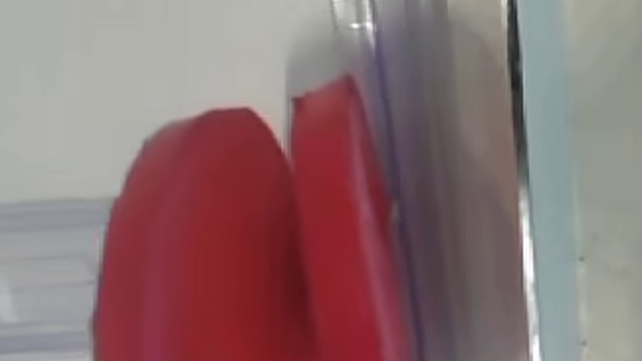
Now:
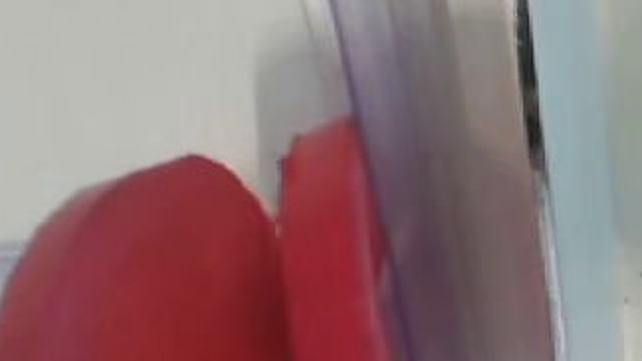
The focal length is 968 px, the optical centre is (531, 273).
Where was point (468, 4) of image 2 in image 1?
[464, 12]
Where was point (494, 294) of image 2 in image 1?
[474, 250]
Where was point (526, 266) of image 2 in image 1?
[501, 226]
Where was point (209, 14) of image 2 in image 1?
[254, 8]
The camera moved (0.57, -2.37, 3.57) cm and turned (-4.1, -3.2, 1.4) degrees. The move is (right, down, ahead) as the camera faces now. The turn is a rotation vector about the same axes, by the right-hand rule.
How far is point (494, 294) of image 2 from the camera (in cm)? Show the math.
Same point in image 1: (474, 250)
Lens distortion: small
With the camera's turn undone = (474, 250) rotated by (4.1, 3.2, -1.4) degrees = (527, 181)
Parallax in y = 181 - 294 = -113 px
Pixels from centre = 181 - 273 = -92 px
Depth = (focal length * move down - pixels from centre * move ahead) / parallax = (968 * (-2.37) - (-92) * 3.57) / (-113) = (-2294.16 - (-328.44)) / (-113) = -1965.72 / (-113) = 17.4 cm
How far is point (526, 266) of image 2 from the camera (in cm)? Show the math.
Same point in image 1: (501, 226)
Lens distortion: small
With the camera's turn undone = (501, 226) rotated by (4.1, 3.2, -1.4) degrees = (553, 156)
Parallax in y = 156 - 266 = -110 px
Pixels from centre = 156 - 273 = -117 px
Depth = (focal length * move down - pixels from centre * move ahead) / parallax = (968 * (-2.37) - (-117) * 3.57) / (-110) = (-2294.16 - (-417.69)) / (-110) = -1876.47 / (-110) = 17.1 cm
